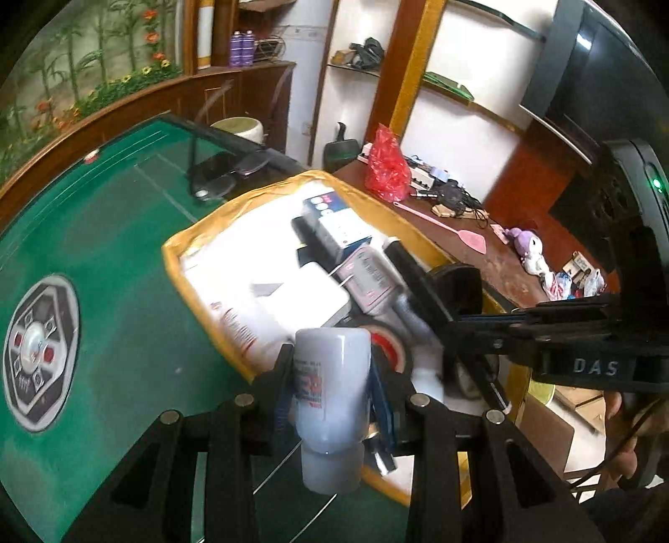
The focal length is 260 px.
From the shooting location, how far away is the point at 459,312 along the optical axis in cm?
20.4

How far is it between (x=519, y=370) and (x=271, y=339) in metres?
0.217

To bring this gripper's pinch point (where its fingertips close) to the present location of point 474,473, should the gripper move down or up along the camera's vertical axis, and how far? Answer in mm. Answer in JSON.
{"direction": "down", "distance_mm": 25}

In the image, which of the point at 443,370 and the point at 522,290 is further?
the point at 522,290

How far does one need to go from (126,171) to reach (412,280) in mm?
461

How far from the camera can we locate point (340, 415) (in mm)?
89

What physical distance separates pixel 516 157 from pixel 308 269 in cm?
116.1

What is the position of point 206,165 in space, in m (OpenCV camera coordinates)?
(-0.177, -0.166, 0.305)

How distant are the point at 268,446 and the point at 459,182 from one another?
131.4 cm

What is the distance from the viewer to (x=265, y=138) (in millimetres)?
1401

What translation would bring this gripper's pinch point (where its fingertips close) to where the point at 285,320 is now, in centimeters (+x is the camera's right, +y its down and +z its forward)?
(-3.3, -0.8, 5.1)

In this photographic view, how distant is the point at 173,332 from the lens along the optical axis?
0.612 feet

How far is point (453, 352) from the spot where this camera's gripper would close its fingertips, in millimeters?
73

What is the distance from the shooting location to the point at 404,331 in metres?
0.182

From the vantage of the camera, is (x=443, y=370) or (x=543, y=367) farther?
(x=443, y=370)

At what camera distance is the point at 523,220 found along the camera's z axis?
3.148ft

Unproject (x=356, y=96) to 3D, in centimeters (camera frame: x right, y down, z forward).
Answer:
(12.7, -95.5, 106.8)

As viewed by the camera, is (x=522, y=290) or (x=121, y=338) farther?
(x=522, y=290)

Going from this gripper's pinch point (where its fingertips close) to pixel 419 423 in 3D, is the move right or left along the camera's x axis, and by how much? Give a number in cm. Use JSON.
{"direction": "right", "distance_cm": 2.8}

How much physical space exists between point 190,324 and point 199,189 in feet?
0.544

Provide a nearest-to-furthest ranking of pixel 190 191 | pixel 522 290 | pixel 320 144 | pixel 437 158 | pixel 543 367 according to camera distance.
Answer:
pixel 543 367, pixel 190 191, pixel 522 290, pixel 437 158, pixel 320 144

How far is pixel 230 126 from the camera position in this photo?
966mm

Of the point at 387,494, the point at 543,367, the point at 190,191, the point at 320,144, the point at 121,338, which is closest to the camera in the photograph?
the point at 543,367

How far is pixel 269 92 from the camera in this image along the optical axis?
3.756 ft

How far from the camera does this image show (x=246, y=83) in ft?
3.235

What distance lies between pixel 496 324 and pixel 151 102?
1.414 m

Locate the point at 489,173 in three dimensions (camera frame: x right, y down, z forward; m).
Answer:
(0.730, -0.509, 0.955)
